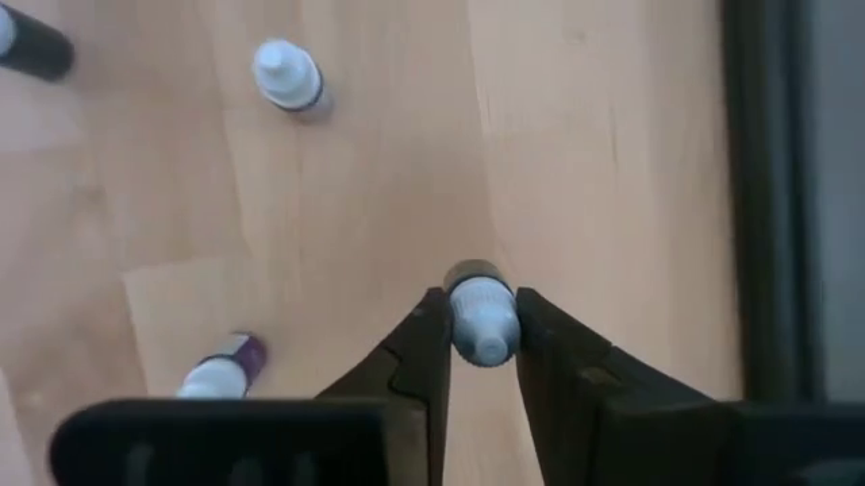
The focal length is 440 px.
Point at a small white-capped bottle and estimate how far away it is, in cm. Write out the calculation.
Location: (289, 80)
Opposite edges: (280, 107), (307, 52)
Span in pixels = sqrt((307 - 280)**2 + (107 - 52)**2) = 61 px
Physical span ~ 1.8 cm
Distance = focal length * physical span / span in pixels = 440 * 1.8 / 61 = 13.0 cm
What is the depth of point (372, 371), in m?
0.07
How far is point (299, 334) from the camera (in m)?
0.17
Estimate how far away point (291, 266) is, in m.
0.17
